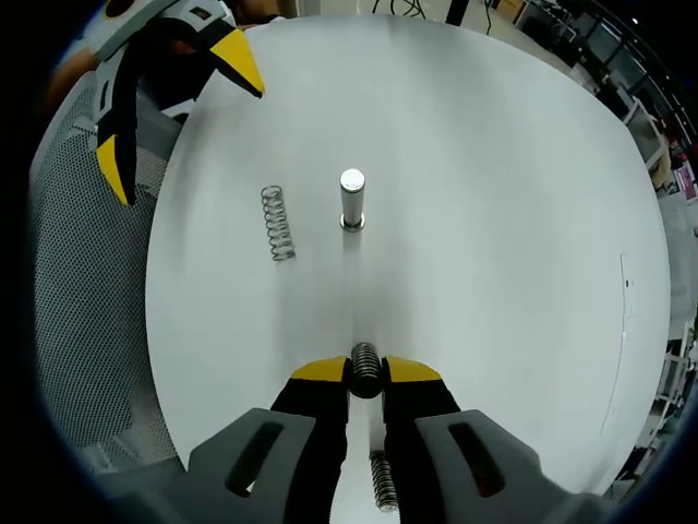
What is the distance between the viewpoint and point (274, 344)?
140 mm

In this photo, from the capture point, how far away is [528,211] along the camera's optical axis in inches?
6.42

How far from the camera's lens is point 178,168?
0.544 ft

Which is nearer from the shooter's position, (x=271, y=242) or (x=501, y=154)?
(x=271, y=242)

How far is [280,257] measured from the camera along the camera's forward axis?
15.1 cm

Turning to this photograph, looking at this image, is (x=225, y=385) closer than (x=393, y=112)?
Yes

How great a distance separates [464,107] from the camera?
183 millimetres

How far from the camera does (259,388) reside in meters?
0.133

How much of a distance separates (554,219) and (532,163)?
0.064m

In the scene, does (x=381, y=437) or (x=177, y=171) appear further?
(x=177, y=171)

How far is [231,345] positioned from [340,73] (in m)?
0.274

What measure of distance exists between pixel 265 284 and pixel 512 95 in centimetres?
36.0

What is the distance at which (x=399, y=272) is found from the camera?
0.493ft

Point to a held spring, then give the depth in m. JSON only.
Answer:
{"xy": [364, 358], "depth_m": 0.120}

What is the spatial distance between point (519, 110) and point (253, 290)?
0.348 m

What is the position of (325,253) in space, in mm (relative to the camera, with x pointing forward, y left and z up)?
(152, 21, 4)

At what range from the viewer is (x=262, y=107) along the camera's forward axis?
17.8 cm

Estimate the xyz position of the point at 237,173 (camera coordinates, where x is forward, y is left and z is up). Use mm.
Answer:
(163, 99, 71)
